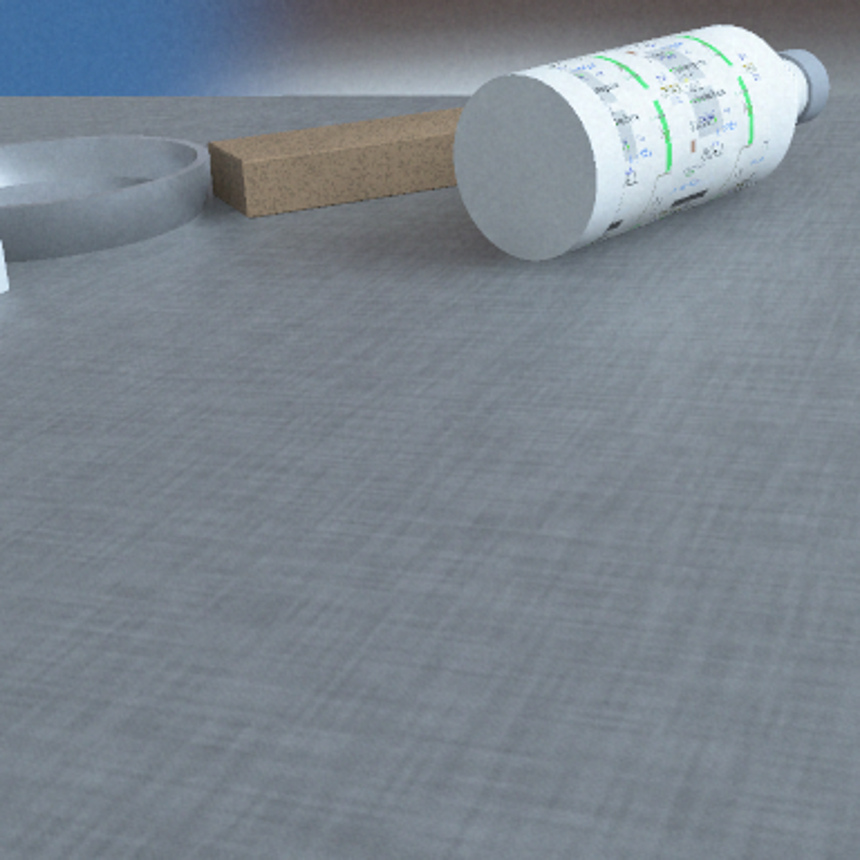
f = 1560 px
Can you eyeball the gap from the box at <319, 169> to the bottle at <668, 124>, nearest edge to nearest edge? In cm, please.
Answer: 4.8 cm
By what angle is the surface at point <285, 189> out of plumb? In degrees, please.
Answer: 0 deg
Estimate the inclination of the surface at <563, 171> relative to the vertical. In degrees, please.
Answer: 0 deg
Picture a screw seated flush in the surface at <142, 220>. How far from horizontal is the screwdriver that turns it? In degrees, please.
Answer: 17 deg
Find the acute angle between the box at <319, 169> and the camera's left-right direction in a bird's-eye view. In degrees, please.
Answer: 23 deg
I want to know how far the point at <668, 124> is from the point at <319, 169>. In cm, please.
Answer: 15.6 cm
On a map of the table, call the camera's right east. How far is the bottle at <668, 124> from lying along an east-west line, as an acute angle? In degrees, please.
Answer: 47 deg
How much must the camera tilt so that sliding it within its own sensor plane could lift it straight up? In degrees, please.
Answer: 21 deg
